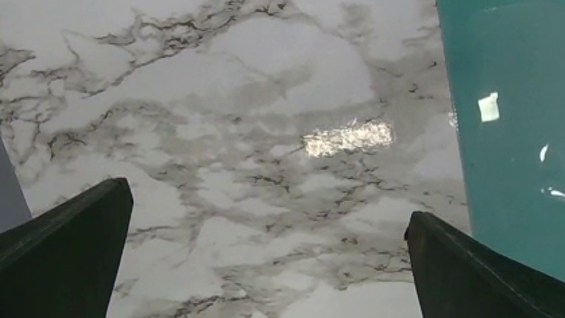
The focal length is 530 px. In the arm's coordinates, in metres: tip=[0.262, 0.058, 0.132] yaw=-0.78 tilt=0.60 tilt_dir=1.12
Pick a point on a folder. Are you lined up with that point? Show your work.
Folder: pixel (562, 26)
Going straight down, the gripper lands at: (322, 118)
Offset right in the image ≈ 0.103 m
Offset up in the image ≈ 0.047 m
Image right, in the arm's axes = (cos(yaw), sin(yaw)) = (cos(-0.78), sin(-0.78)) = (0.711, -0.703)
Image up, in the arm's axes = (-sin(yaw), cos(yaw)) = (0.703, 0.711)
Move = offset right · image right + offset up · image up = 0.103 · (0.711, -0.703) + 0.047 · (0.703, 0.711) = (0.106, -0.039) m
Target = tip + move = (0.262, 0.058) + (0.106, -0.039) = (0.368, 0.019) m
Length of the move = √(0.106² + (-0.039)²) = 0.113 m
Lined up (within 0.02 m)? 0.113 ≥ 0.02, so no
